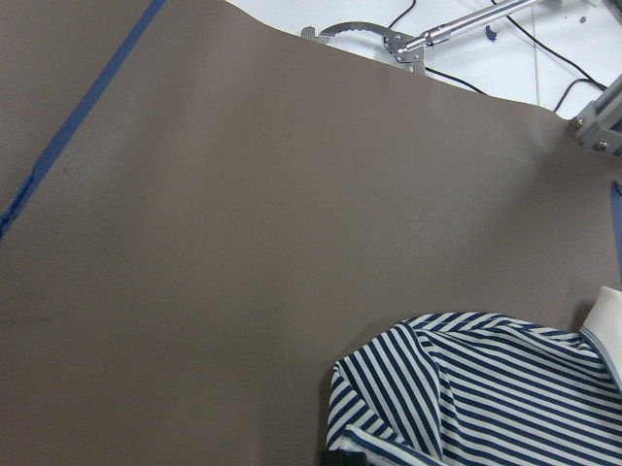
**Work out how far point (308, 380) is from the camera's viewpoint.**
around 9.7 in

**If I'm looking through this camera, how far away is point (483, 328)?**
around 10.9 in

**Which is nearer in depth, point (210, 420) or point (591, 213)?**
point (210, 420)

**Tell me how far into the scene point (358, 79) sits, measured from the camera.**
around 14.6 in

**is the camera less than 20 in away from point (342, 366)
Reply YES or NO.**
YES

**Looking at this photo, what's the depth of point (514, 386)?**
around 10.5 in

